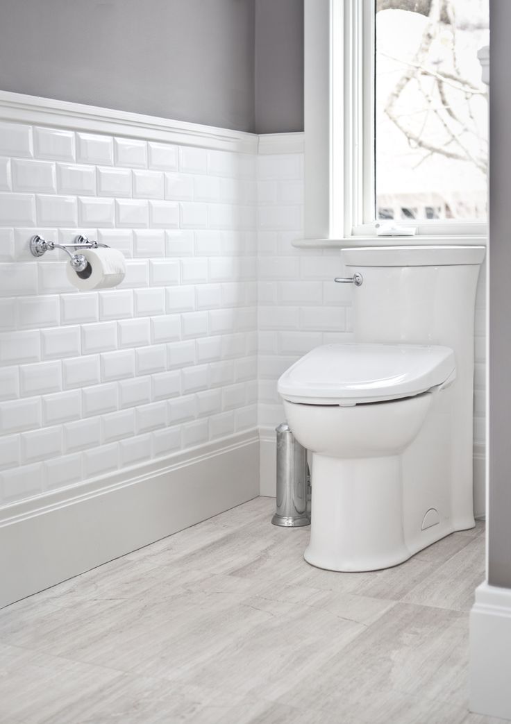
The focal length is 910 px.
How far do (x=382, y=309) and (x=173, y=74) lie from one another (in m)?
0.99

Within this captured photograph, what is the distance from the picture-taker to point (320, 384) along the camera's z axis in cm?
244

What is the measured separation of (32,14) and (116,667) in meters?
1.61

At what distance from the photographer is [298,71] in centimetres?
325

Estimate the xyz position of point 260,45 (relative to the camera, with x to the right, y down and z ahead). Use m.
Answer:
(0.02, -1.15, 3.31)

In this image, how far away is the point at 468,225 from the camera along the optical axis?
3105 mm

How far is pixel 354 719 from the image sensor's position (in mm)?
1721

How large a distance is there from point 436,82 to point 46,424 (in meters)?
1.80

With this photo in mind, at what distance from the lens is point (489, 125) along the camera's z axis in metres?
1.69

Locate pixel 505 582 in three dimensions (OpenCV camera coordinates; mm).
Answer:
(478, 423, 1744)

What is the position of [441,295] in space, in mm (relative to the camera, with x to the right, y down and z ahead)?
(581, -208, 2850)

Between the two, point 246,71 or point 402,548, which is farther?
point 246,71

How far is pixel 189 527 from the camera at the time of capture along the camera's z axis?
300cm

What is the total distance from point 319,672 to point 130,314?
4.03ft

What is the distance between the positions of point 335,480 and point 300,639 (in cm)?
56

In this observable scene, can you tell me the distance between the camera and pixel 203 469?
3080 mm

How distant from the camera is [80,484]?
2545 millimetres

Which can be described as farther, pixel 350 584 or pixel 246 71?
pixel 246 71

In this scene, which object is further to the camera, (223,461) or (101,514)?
(223,461)

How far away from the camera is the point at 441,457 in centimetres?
285

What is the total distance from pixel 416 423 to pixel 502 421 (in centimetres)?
83
